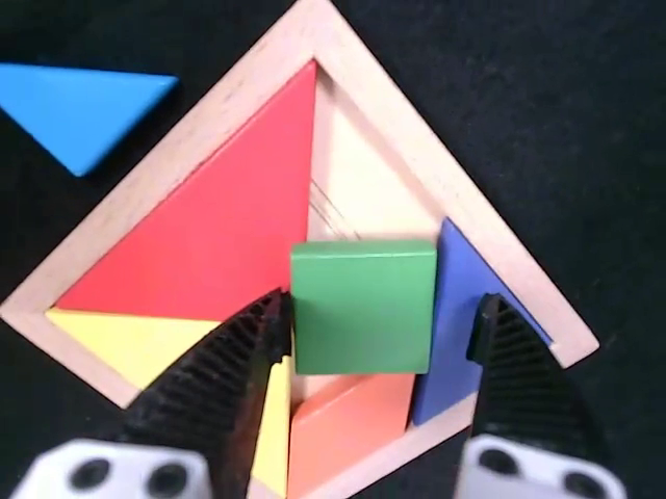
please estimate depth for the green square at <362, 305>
I'd estimate 12.5cm.
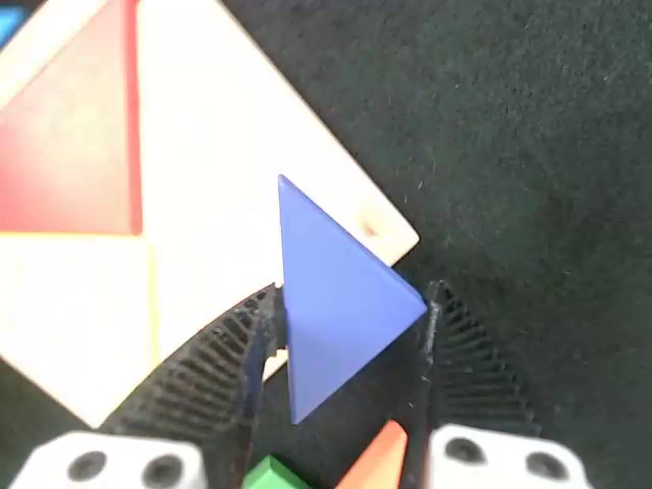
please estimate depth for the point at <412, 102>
I'd estimate 14.3cm.
